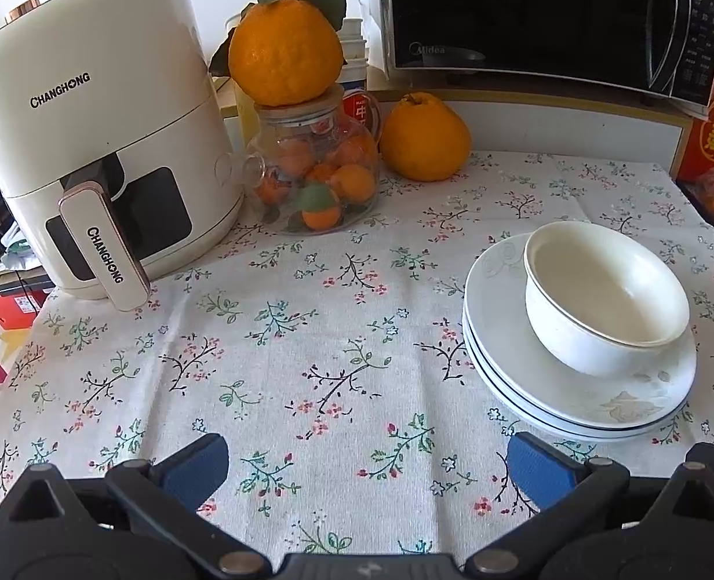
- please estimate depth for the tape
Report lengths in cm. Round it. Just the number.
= can't see any tape
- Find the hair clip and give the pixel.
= not visible
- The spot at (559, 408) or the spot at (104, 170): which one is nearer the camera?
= spot at (559, 408)
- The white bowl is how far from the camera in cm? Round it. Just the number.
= 26
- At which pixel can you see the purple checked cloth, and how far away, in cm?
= no purple checked cloth in view
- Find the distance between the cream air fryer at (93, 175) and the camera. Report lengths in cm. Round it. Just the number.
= 27
